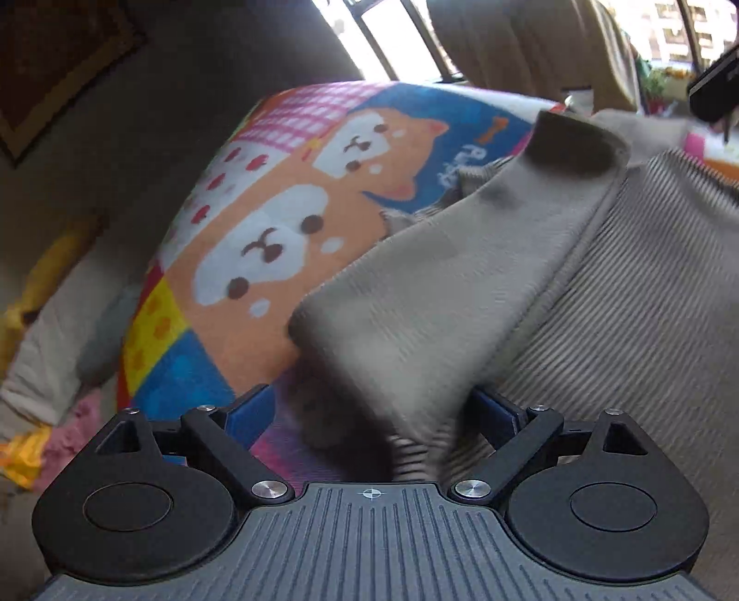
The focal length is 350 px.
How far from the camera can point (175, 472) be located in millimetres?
60

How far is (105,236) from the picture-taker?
2.666ft

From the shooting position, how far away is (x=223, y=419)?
10.4 cm

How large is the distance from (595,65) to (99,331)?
4.992 ft

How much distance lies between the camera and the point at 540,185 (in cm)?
21.8

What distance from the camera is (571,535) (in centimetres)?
4.3

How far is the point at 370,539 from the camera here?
0.05 metres

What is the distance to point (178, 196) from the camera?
2.998ft

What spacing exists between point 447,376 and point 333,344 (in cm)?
6.3

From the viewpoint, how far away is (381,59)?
273.8 centimetres

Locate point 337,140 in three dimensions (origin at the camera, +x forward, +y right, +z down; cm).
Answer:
(35.6, -3.8, -18.6)

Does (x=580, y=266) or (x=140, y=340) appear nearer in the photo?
(x=580, y=266)

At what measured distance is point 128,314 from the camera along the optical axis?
2.208 ft

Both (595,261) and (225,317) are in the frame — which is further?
(225,317)

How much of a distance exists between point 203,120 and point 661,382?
1.33 m

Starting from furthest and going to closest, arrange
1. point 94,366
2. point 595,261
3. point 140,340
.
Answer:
point 94,366, point 140,340, point 595,261

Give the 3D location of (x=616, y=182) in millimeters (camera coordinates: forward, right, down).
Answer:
(194, 177, -90)

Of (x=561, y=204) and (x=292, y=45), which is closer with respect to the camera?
(x=561, y=204)

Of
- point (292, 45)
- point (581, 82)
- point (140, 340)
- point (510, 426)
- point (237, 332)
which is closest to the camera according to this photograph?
point (510, 426)

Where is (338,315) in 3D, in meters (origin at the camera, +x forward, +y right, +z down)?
(0.190, -0.018, 0.005)

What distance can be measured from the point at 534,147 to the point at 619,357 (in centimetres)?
18.4

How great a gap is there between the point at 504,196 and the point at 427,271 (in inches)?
3.35

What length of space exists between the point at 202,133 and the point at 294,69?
24.74 inches
